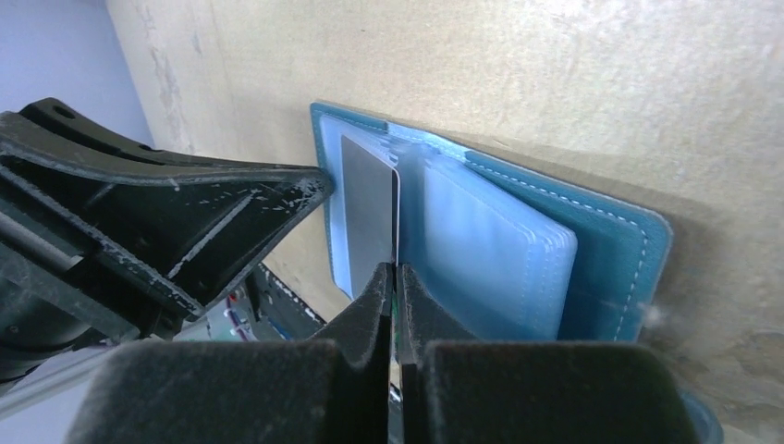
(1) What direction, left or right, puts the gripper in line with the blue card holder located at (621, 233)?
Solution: right
